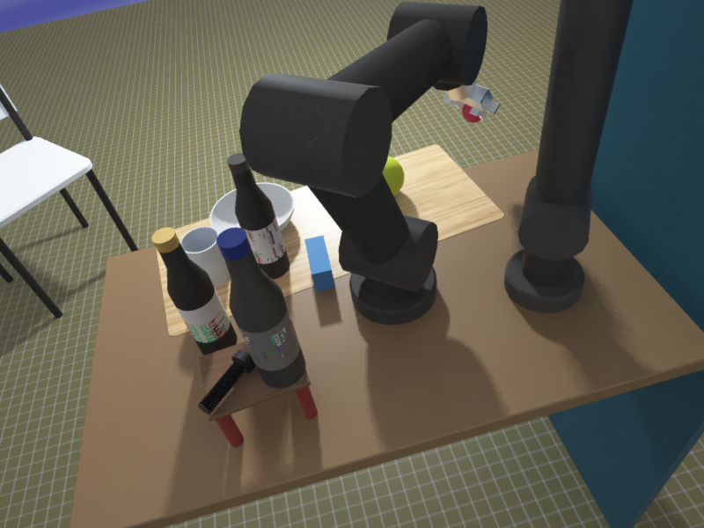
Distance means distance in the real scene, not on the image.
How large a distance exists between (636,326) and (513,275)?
0.604 feet

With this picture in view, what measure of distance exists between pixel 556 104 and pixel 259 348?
434 millimetres

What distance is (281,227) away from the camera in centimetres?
95.6

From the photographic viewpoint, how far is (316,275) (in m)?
0.856

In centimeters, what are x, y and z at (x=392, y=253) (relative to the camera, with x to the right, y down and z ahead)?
(5.6, -1.5, 71.8)

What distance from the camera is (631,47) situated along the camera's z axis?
77.8 centimetres

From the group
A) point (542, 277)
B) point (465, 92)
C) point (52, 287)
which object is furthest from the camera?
point (52, 287)

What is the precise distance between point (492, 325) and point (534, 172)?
39.2 centimetres

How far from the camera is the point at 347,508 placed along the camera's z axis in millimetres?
1386

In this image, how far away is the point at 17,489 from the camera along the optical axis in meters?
1.542

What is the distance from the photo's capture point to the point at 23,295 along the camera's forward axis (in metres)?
2.129

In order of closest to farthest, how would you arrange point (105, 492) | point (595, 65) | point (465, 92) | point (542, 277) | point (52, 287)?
point (595, 65), point (105, 492), point (542, 277), point (465, 92), point (52, 287)

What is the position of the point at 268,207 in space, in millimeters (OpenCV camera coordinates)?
(-131, -89, 828)

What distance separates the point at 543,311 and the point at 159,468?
0.584 m

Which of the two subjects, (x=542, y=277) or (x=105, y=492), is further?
(x=542, y=277)

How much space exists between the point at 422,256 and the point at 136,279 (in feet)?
1.763

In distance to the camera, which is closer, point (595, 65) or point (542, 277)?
point (595, 65)

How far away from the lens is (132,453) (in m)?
0.718

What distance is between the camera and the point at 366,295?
81.8 centimetres

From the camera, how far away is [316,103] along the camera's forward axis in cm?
47.7

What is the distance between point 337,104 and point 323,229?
0.530 meters

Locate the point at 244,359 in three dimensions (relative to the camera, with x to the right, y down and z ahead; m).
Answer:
(-0.136, 0.120, 0.662)

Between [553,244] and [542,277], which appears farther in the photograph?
[542,277]
